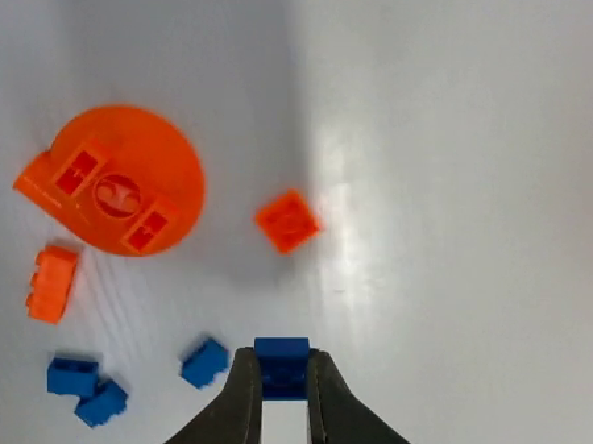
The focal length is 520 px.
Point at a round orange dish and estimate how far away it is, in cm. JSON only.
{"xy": [119, 178], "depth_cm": 14.8}
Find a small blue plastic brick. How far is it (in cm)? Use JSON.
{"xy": [210, 360], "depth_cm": 18.2}
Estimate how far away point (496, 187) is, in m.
0.17
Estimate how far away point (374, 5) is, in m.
0.14
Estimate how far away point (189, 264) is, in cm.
17.1
